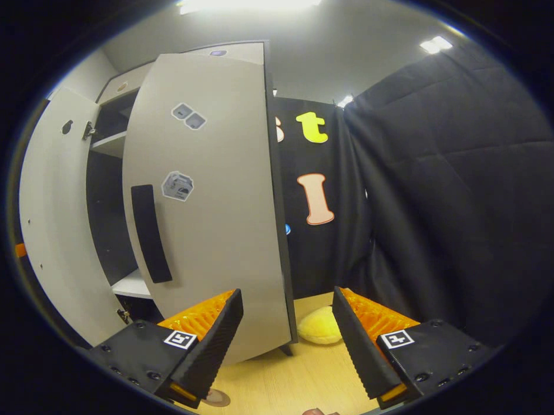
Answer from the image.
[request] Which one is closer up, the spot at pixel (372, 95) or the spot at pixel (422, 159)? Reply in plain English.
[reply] The spot at pixel (422, 159) is closer.
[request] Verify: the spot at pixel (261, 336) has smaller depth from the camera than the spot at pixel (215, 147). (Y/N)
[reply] N
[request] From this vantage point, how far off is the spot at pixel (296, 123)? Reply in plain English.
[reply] 103.5 centimetres, roughly.
